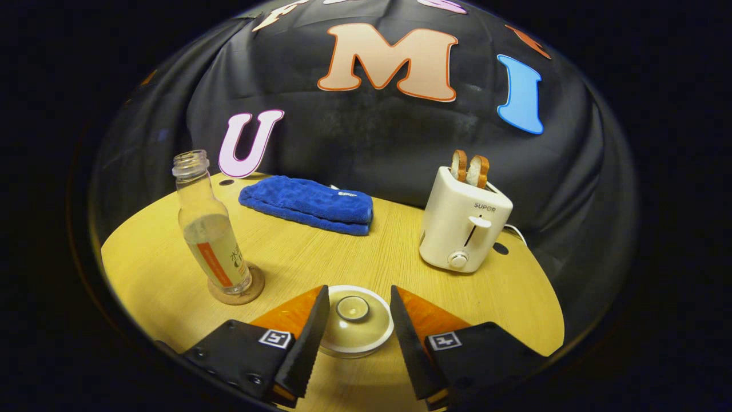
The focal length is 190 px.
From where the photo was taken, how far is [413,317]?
0.312 feet

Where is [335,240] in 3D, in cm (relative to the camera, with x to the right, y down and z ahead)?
(-5.9, 6.3, 34.2)

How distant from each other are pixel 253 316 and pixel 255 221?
249mm

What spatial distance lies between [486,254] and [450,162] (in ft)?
1.00

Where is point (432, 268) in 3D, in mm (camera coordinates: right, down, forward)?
(117, 115, 300)

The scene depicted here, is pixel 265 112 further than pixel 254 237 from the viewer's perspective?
Yes

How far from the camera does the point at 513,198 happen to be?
0.41 m

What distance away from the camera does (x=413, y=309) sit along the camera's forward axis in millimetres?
106

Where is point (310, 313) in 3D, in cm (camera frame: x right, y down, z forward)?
(-3.6, 7.3, 9.5)

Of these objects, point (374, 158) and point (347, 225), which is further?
point (374, 158)

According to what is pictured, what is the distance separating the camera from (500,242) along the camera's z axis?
0.40 m

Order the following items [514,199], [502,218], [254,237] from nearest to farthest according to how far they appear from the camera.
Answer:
[502,218] < [254,237] < [514,199]

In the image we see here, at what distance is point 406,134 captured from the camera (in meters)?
0.45

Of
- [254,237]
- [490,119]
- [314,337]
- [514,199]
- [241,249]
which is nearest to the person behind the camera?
[314,337]

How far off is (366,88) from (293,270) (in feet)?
1.71

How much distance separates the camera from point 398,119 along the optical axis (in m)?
0.43

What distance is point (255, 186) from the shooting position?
16.21 inches

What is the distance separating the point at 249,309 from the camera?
0.546 feet

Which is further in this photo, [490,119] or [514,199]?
[514,199]

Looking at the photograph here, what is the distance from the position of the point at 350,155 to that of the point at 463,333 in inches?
21.26

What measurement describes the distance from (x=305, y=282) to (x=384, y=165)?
1.338 ft

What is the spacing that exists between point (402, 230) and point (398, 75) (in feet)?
1.52

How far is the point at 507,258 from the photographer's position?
0.33m
